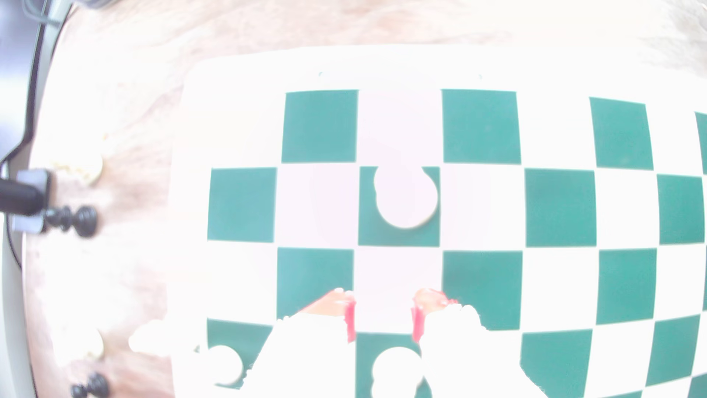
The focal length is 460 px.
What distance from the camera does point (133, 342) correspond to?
0.17 meters

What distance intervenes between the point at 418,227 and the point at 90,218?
0.608ft

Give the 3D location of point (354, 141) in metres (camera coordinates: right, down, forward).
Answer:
(-0.008, -0.031, 0.207)

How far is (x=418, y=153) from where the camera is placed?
0.20 m

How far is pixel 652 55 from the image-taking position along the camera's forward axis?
19.1 centimetres

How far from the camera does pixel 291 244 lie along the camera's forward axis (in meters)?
0.20

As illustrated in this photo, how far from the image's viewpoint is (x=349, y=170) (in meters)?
0.21

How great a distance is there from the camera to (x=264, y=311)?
203 millimetres

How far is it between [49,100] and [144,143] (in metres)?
0.12

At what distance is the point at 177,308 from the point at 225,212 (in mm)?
57

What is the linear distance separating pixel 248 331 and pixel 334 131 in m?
0.10

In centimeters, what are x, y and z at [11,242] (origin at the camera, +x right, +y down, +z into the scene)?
(-29.2, 2.8, 24.6)

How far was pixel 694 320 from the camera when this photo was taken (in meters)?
0.17

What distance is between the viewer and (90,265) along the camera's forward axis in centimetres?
22.1

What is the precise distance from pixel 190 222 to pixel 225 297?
4.2cm

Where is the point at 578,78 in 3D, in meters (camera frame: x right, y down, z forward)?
(0.103, -0.065, 0.196)

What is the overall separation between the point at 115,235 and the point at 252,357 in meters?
0.11

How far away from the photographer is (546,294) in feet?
0.62
